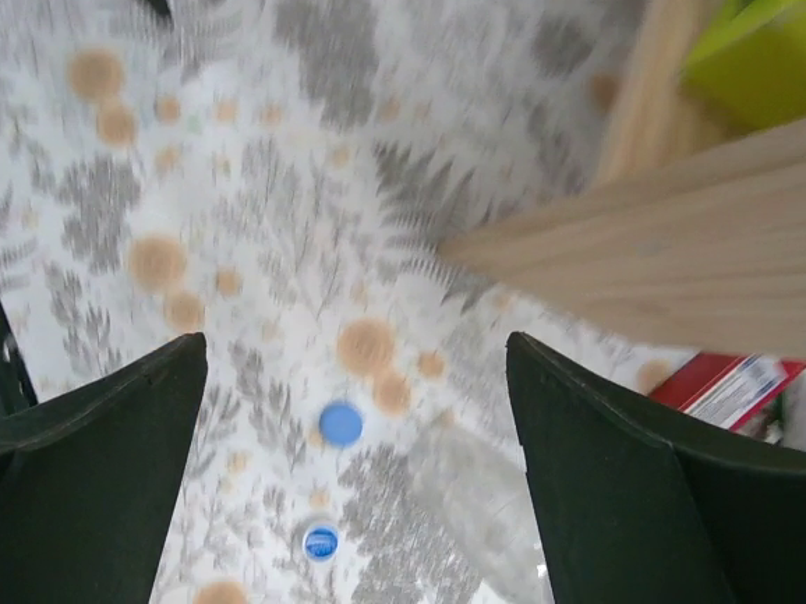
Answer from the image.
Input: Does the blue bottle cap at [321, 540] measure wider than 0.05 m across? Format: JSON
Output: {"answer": false}
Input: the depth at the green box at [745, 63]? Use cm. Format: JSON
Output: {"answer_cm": 22.3}
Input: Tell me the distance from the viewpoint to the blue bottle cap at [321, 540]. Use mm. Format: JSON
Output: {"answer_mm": 413}
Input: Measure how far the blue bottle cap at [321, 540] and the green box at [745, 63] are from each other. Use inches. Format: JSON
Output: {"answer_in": 15.5}
